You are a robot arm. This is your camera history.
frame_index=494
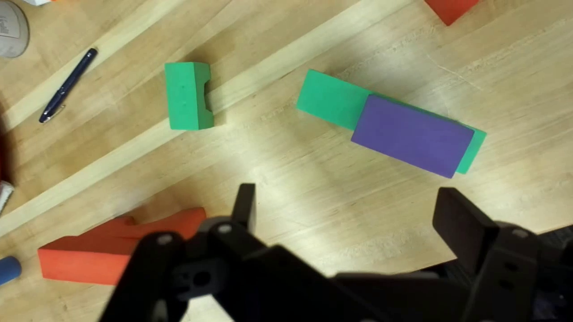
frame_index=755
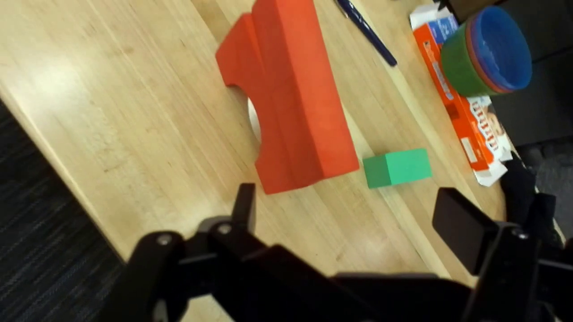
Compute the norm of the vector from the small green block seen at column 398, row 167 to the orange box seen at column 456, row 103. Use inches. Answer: 7.6 in
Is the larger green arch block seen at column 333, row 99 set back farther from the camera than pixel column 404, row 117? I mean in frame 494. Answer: Yep
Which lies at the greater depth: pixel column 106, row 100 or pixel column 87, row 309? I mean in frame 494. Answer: Pixel column 87, row 309
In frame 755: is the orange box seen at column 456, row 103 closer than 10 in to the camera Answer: Nope
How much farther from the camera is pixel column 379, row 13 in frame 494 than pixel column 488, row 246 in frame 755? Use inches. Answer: 8.3 in
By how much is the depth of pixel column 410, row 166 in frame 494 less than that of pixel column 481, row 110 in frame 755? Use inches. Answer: 6.3 in
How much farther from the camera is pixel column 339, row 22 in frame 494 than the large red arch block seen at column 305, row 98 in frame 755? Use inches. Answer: 4.2 in
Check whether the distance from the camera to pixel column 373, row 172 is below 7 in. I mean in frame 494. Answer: Nope
